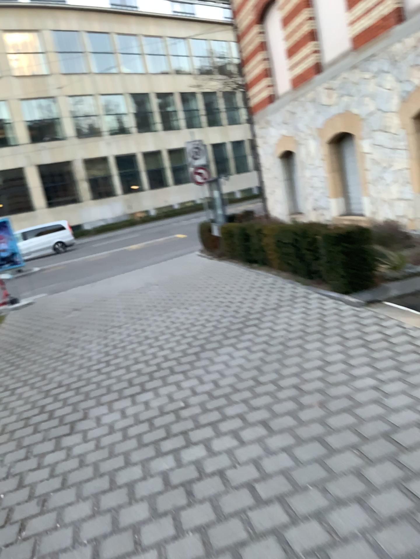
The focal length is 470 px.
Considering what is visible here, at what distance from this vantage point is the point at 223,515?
2209 mm

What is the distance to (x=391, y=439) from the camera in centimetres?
252

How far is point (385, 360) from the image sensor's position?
11.8ft

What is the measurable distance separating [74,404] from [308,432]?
2212 mm

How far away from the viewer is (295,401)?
323cm

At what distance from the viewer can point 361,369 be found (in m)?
3.51

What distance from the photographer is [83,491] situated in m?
2.71

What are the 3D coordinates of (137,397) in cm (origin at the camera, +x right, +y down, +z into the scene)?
(-60, 104, 394)

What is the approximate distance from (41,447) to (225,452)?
4.83 feet

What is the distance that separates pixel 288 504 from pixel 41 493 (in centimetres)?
152

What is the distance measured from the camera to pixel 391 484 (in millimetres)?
2154

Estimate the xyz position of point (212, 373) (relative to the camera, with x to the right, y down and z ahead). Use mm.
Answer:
(29, 885, 4145)

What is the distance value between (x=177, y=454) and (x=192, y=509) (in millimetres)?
580

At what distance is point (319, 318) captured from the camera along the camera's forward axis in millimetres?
4910

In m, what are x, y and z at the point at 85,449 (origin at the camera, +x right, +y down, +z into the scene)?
(-0.85, 1.21, 3.22)

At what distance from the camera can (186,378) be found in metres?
4.17
